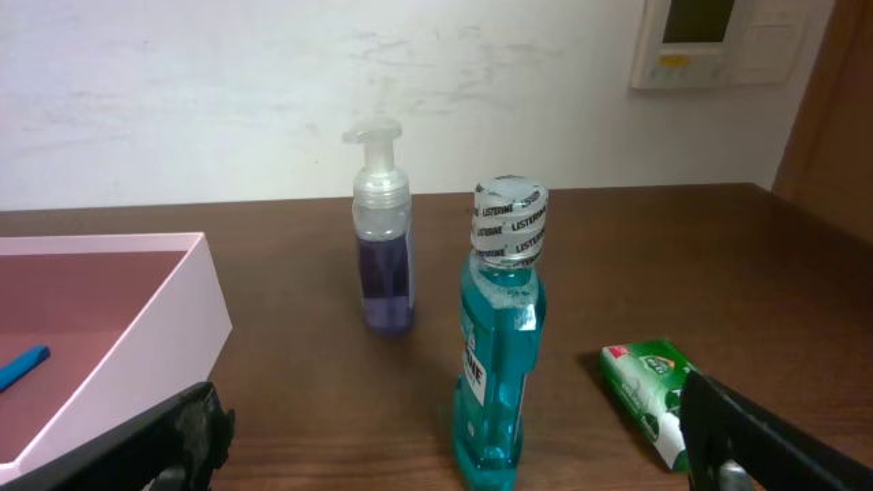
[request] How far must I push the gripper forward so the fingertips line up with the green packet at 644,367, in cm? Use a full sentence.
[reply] The fingertips would come level with the green packet at 644,367 after a forward move of 16.2 centimetres.
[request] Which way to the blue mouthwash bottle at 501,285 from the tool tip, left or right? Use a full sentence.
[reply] For alignment with the blue mouthwash bottle at 501,285, the direction of travel is right.
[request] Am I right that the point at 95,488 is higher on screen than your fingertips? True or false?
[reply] False.
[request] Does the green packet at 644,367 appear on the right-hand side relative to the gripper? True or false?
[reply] true
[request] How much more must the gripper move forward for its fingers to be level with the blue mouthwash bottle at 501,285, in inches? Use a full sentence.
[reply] The gripper's remaining advance to be level with the blue mouthwash bottle at 501,285 is 3.7 inches.
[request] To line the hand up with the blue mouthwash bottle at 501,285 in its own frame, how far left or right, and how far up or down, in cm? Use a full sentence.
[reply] To line the gripper up with the blue mouthwash bottle at 501,285 in its own frame, it should move 2.9 centimetres right and 2.4 centimetres down.
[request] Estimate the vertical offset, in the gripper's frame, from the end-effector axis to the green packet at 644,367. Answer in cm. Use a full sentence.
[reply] The gripper's vertical error to the green packet at 644,367, expressed in its own frame, is 12.5 centimetres down.
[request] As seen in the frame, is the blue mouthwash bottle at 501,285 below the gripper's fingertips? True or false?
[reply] False.
